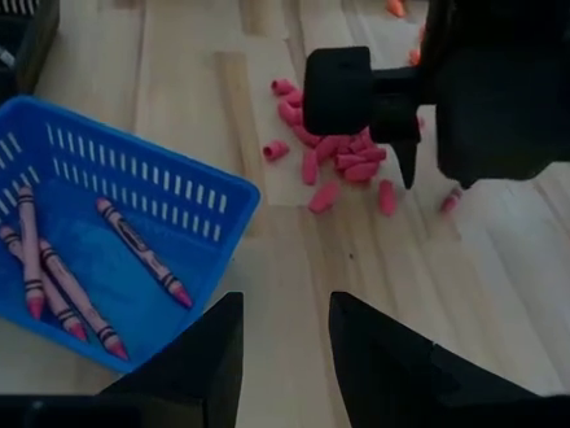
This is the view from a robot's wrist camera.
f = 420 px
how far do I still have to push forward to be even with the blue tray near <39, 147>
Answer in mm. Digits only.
160
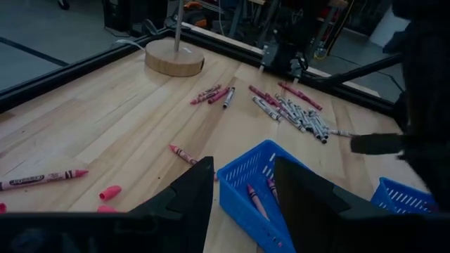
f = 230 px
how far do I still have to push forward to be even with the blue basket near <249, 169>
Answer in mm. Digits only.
182
